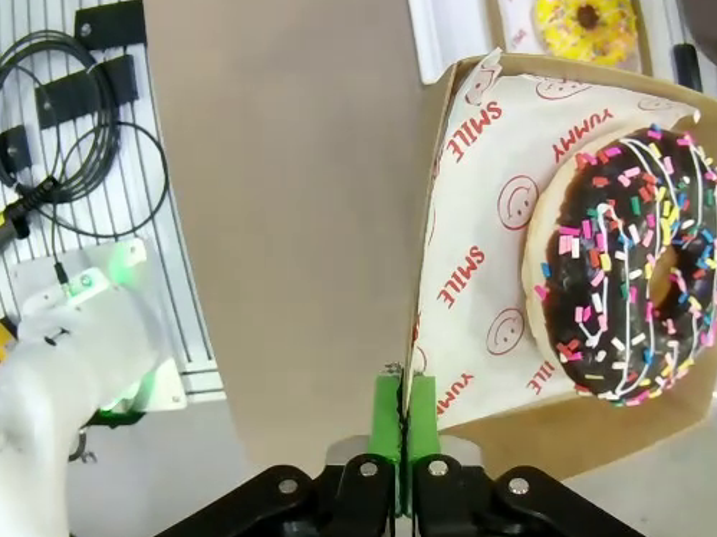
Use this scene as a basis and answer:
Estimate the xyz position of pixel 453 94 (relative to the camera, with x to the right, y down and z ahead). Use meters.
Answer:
(0.028, -0.051, 0.145)

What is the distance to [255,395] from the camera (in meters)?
0.514

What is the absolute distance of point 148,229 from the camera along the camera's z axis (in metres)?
0.626

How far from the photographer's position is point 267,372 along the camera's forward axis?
1.663ft

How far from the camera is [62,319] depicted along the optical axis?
524 millimetres

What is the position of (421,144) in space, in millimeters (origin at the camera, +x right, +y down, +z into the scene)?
(55, -109, 446)

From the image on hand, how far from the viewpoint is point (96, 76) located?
1.818 ft

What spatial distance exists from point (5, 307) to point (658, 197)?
810mm

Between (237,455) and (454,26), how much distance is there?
1534 mm

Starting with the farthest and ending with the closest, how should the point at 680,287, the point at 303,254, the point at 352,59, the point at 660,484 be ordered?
the point at 660,484 → the point at 303,254 → the point at 352,59 → the point at 680,287

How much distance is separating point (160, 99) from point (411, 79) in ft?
0.759

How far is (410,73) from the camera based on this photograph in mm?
430

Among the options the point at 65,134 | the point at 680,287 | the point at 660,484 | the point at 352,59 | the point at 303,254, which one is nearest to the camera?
the point at 680,287

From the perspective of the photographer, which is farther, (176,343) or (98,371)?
(176,343)

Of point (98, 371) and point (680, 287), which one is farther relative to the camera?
point (98, 371)

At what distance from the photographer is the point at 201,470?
64.14 inches

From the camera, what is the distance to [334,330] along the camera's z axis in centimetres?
49.3

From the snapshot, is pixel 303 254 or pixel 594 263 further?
pixel 303 254

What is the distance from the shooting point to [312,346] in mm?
498

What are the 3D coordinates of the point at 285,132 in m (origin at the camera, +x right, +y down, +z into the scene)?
(-0.065, -0.120, 0.448)

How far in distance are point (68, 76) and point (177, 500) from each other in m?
1.558

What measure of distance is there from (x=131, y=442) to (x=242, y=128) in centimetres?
152.7

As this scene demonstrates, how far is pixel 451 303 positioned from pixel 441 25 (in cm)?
33.1
